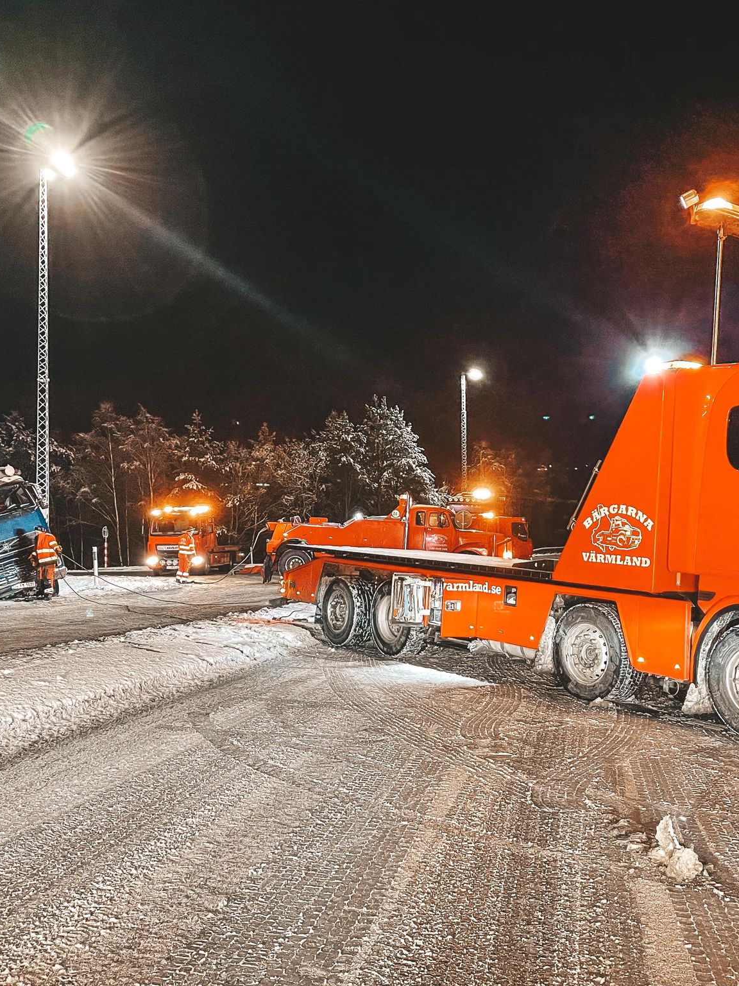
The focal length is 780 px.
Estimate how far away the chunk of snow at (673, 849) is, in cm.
418.0
